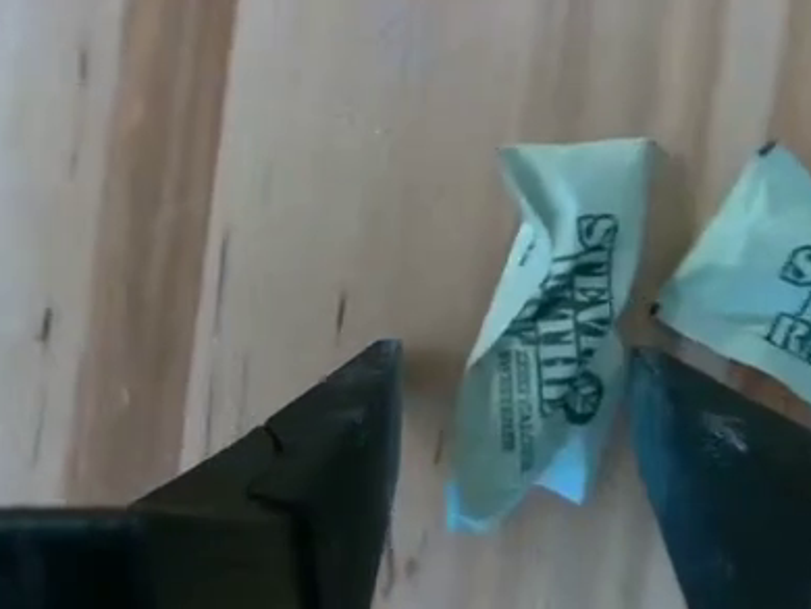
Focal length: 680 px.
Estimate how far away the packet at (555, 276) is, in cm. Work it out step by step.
Actual span ≈ 5.3 cm
Edges: (528, 486), (572, 146)
Apparent span = √((572 - 528)² + (486 - 146)²) = 343 px
Distance = focal length · actual span / apparent span = 680 · 5.3 / 343 = 10.5 cm
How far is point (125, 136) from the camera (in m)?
0.109
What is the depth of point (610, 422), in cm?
10.8
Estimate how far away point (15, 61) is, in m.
0.109
